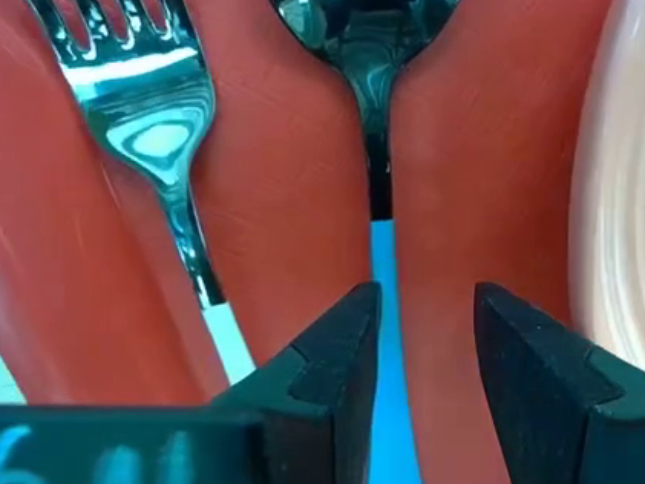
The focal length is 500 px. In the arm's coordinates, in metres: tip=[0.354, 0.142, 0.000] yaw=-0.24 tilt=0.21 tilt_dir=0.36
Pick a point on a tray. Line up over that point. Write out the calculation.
Tray: at (483, 170)
Spot straight below the gripper: (420, 288)
Error right in the image: about 0.014 m
Error up in the image: about 0.028 m
Image right, in the arm's axes = (cos(yaw), sin(yaw)) = (cos(-0.24), sin(-0.24)) = (0.971, -0.238)
Image up, in the arm's axes = (-sin(yaw), cos(yaw)) = (0.238, 0.971)
Move = error right * image right + error up * image up = 0.014 * (0.971, -0.238) + 0.028 * (0.238, 0.971) = (0.020, 0.024) m
Goal = tip + move = (0.354, 0.142) + (0.020, 0.024) = (0.374, 0.166) m
Length of the move = sqrt(0.020^2 + 0.024^2) = 0.031 m
Lined up to begin with (within 0.02 m)? 0.031 >= 0.02, so no
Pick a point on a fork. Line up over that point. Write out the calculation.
Fork: at (138, 78)
Spot straight below the gripper: (420, 288)
Error right in the image: about -0.058 m
Error up in the image: about 0.049 m
Image right, in the arm's axes = (cos(yaw), sin(yaw)) = (cos(-0.24), sin(-0.24)) = (0.971, -0.238)
Image up, in the arm's axes = (-sin(yaw), cos(yaw)) = (0.238, 0.971)
Move = error right * image right + error up * image up = -0.058 * (0.971, -0.238) + 0.049 * (0.238, 0.971) = (-0.045, 0.061) m
Goal = tip + move = (0.354, 0.142) + (-0.045, 0.061) = (0.309, 0.203) m
Length of the move = sqrt((-0.045)^2 + 0.061^2) = 0.076 m
Lined up to begin with (within 0.02 m)? 0.076 >= 0.02, so no
